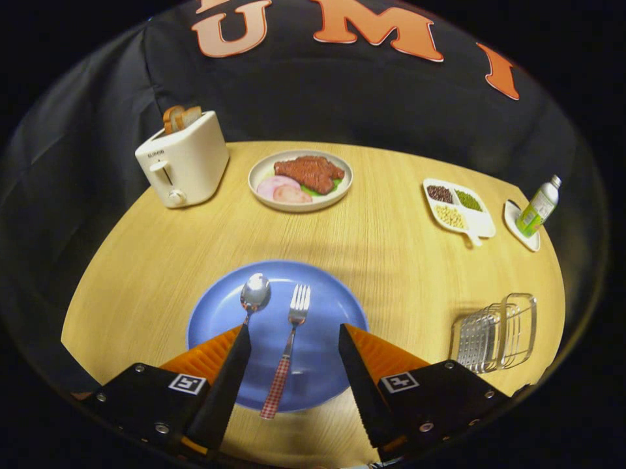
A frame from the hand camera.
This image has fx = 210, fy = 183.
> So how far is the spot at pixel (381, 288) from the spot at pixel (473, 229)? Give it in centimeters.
23 cm.
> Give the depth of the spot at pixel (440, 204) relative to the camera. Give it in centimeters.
36 cm.
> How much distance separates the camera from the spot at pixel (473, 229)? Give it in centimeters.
31 cm.
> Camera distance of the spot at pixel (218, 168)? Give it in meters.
0.41 m.
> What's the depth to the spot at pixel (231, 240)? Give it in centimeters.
33 cm.
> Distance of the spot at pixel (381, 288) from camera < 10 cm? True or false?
False.
